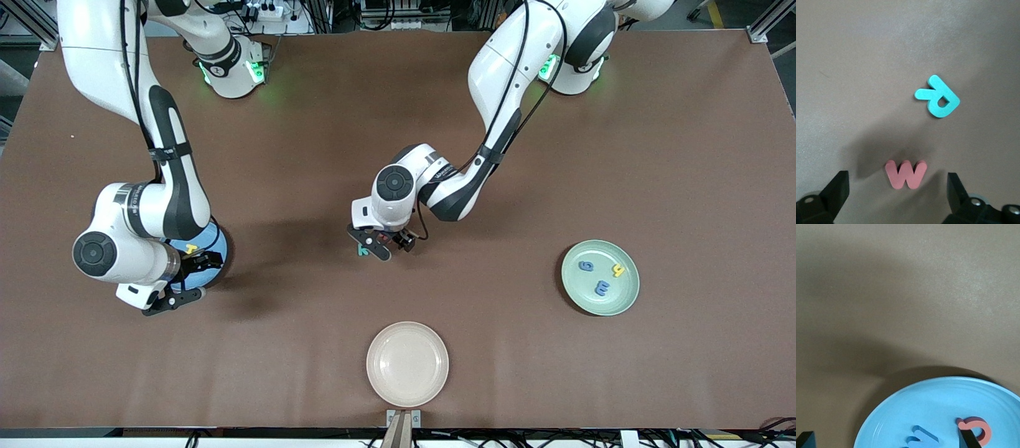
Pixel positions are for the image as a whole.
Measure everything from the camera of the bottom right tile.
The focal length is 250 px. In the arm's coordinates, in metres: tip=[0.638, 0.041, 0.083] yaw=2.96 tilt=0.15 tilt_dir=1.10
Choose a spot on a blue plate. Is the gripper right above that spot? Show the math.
Blue plate: pixel (1016, 411)
Spot straight below the gripper: (894, 392)
Gap right in the picture ≈ 0.120 m
Gap up in the picture ≈ -0.027 m
Picture right, in the arm's axes = (cos(yaw), sin(yaw)) = (cos(2.96), sin(2.96)) = (-0.984, 0.181)
Picture up, in the arm's axes = (-sin(yaw), cos(yaw)) = (-0.181, -0.984)
Move = gap right × picture right + gap up × picture up = 0.120 × (-0.984, 0.181) + (-0.027) × (-0.181, -0.984) = (-0.113, 0.048) m
Target = tip + move = (0.638, 0.041) + (-0.113, 0.048) = (0.525, 0.089) m
Distance to move = √((-0.113)² + 0.048²) = 0.123 m
Lined up (within 0.02 m)? 0.123 ≥ 0.02, so no
